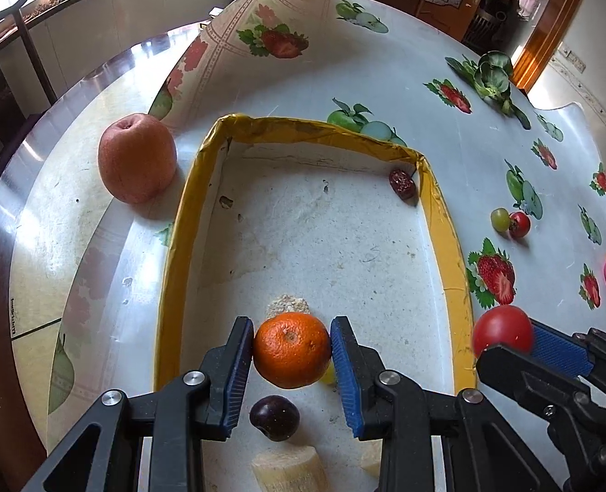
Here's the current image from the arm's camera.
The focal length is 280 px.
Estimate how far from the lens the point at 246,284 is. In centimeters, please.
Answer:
19.0cm.
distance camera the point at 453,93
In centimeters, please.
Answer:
33.3cm.
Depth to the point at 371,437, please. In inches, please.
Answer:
2.6in.
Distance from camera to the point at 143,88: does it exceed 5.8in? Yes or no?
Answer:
Yes.
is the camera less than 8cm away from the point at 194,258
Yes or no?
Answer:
No.
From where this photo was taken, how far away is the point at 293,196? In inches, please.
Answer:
9.0in.
